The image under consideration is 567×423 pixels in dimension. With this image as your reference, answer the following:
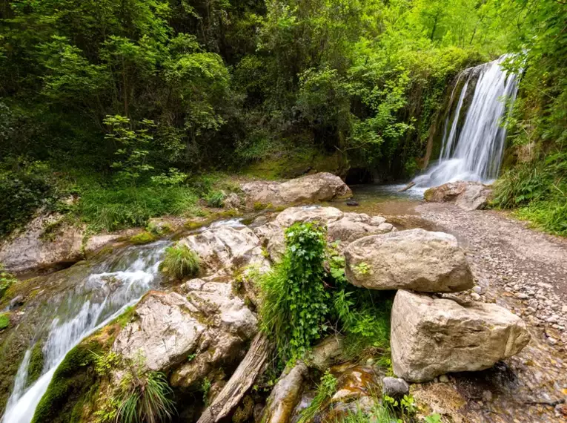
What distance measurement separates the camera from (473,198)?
713cm

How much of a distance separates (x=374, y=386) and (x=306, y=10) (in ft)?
42.3

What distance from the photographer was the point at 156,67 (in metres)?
9.20

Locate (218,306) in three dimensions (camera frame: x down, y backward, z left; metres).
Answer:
(1.47, -3.70, 1.01)

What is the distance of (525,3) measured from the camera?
3980 millimetres

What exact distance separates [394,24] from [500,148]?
39.6 ft

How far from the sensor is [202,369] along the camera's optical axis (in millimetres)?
3119

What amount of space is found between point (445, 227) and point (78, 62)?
10.8 meters

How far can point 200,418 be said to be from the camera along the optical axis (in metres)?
2.65

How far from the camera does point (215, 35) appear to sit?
1193 centimetres

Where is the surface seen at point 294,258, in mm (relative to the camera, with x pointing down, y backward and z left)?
(520, -2639, -123)

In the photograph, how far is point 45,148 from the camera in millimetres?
8078

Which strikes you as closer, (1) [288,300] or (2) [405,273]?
(2) [405,273]

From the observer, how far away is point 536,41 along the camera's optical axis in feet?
14.5

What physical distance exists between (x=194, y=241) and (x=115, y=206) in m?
3.72

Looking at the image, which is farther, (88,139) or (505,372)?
(88,139)

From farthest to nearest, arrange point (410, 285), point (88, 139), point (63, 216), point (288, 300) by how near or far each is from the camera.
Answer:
1. point (88, 139)
2. point (63, 216)
3. point (288, 300)
4. point (410, 285)

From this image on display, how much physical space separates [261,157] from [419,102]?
928 centimetres

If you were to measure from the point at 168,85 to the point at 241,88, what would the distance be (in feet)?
12.5

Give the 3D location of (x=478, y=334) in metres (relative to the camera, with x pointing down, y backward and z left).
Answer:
(0.96, -1.87, -1.52)

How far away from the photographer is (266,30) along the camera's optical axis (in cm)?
1033

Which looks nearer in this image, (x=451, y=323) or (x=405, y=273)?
(x=451, y=323)

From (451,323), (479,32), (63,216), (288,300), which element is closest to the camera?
(451,323)
